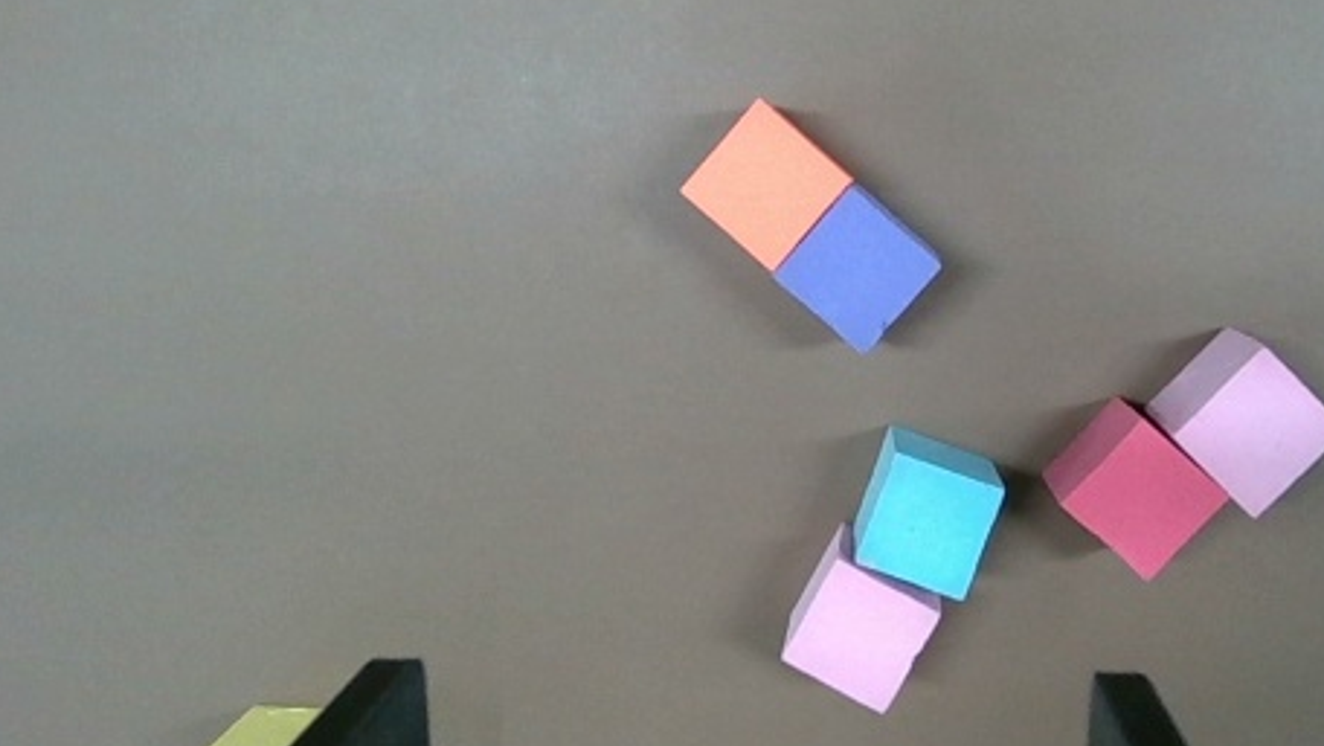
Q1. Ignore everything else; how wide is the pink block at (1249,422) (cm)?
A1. 7.8 centimeters

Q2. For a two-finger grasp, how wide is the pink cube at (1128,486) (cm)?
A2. 7.3 centimeters

